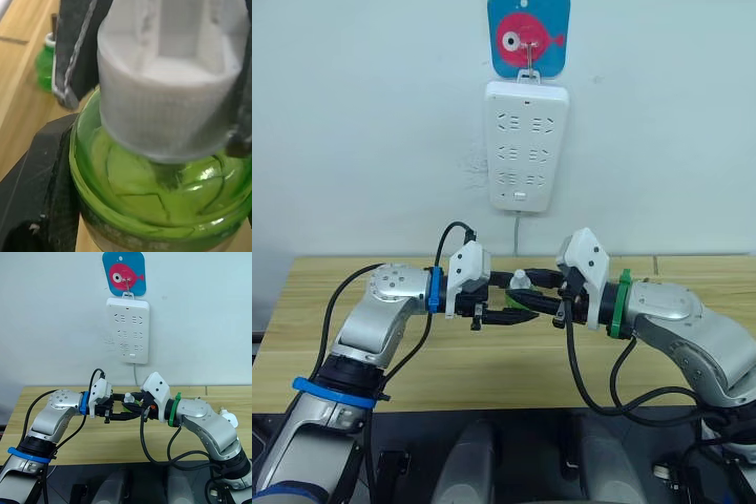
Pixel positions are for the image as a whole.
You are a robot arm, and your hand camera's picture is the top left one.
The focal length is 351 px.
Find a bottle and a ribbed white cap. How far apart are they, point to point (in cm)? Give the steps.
Bottle: pixel (167, 187), depth ≈ 6.3 cm
Ribbed white cap: pixel (178, 18), depth ≈ 5.3 cm
Gap in the image plane ≈ 2.8 cm
Depth gap = 6.3 - 5.3 = 1.0 cm
Straight-line distance = √(gap in the image plane² + depth gap²) = √(2.8² + 1.0²) = 3.0 cm
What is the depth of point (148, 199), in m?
0.06
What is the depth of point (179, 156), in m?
0.06
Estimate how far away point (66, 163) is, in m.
0.07
